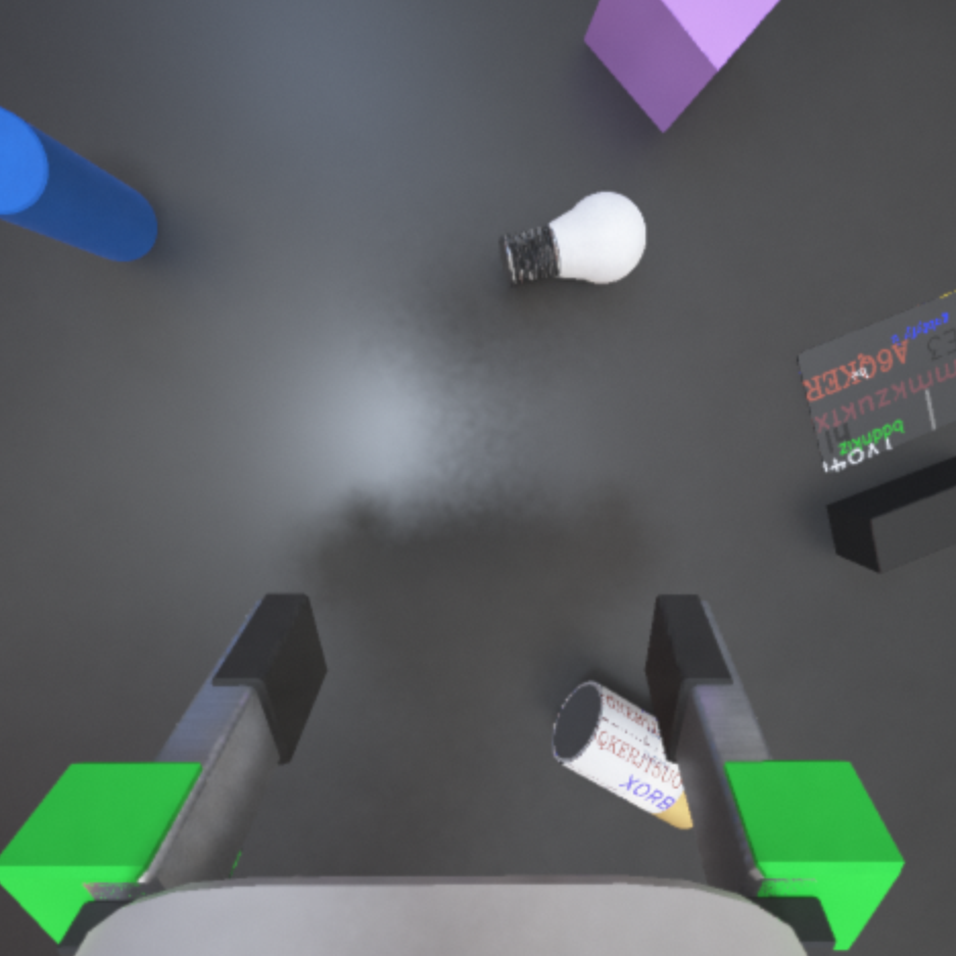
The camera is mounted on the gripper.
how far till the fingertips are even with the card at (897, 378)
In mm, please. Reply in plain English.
Along where the gripper points, the separation between its tips and the card at (897, 378) is 125 mm.
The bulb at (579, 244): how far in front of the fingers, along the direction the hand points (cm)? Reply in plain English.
In the gripper's forward direction, the gap from the tips to the bulb at (579, 244) measures 9.6 cm.
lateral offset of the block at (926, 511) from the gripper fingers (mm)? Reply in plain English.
The left/right gap between the gripper fingers and the block at (926, 511) measures 168 mm right.
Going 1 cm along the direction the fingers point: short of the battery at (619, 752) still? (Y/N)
Y.
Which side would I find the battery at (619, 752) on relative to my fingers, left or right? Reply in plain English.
For alignment with the battery at (619, 752), the direction of travel is right.
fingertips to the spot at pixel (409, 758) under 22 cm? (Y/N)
Y.
